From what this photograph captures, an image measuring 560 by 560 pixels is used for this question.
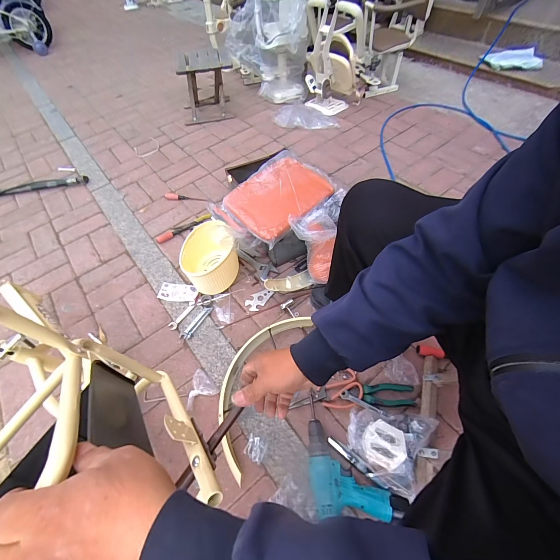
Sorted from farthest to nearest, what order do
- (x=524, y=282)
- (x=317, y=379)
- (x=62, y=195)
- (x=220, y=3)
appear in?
(x=220, y=3), (x=62, y=195), (x=317, y=379), (x=524, y=282)

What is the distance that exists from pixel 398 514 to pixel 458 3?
2.289 metres

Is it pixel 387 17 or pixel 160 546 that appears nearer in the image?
pixel 160 546

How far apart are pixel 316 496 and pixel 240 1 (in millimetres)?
2187

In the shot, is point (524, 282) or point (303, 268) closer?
point (524, 282)

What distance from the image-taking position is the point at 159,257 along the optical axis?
1078 mm

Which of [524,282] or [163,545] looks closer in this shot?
[163,545]

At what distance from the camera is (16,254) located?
3.555 ft

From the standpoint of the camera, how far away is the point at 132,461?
0.786 ft

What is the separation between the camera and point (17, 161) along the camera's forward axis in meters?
1.430

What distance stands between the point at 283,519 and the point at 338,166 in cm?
130.8

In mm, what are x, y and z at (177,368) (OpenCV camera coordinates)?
(-295, 251, 840)

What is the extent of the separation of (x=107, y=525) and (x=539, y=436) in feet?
0.954

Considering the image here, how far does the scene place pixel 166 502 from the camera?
216mm

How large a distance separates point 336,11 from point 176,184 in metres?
1.019

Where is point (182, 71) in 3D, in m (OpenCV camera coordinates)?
(-0.481, -1.031, 1.368)

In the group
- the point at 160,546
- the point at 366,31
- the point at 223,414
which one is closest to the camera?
the point at 160,546

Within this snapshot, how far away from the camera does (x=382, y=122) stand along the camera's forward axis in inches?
56.77

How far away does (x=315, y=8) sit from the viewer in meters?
1.237

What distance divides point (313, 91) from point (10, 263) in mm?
1581

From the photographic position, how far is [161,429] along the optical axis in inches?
29.58

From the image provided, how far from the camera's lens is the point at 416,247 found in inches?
14.35

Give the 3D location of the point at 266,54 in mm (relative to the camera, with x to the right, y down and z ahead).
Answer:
(-74, -1174, 1457)
